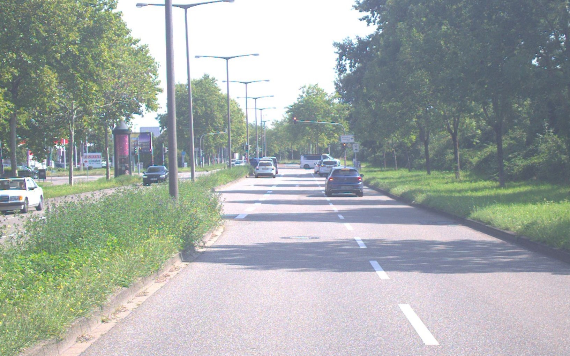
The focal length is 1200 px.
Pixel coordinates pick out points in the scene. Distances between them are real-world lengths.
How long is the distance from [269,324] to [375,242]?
39.8 feet

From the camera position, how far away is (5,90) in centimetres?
5300

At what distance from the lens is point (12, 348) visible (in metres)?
7.98

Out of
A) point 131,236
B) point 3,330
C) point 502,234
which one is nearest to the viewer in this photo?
point 3,330

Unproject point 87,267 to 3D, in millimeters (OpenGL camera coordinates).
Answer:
(-2181, -986, -13165)

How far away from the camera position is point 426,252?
20.5 m

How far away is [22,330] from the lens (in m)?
8.91

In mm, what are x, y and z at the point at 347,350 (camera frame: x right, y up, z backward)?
(521, -1423, -9919)

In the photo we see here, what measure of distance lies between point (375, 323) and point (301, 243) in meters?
11.2

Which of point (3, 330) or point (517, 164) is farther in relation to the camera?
point (517, 164)

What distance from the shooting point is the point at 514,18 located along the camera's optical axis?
34.7m

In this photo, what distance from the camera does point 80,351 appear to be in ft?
31.5

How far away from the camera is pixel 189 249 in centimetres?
1872

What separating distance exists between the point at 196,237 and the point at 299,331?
28.7 ft

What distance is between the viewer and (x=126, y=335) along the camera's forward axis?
1066cm

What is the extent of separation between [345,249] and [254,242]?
2.19 meters

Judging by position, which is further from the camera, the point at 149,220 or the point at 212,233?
the point at 212,233

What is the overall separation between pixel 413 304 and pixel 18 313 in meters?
5.50

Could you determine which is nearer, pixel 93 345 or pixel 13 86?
pixel 93 345

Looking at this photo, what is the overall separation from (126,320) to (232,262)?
7116 mm

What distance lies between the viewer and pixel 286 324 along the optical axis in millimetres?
11324

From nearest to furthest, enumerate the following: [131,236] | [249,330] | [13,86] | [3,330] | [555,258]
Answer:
[3,330] → [249,330] → [131,236] → [555,258] → [13,86]

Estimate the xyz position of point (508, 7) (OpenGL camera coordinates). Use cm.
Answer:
(661, 502, -3536)
